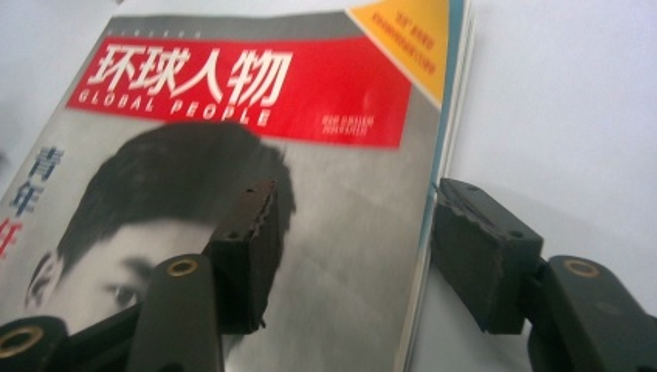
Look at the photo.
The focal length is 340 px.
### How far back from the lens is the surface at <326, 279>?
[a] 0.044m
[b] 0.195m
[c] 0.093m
c

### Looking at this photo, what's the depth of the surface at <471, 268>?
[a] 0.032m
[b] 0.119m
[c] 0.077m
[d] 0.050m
c

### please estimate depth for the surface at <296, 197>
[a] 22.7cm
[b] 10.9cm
b

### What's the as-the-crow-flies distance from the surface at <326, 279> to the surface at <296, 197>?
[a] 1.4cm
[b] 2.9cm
b

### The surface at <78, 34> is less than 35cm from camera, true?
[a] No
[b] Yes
b

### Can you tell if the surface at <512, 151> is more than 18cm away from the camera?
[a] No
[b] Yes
a

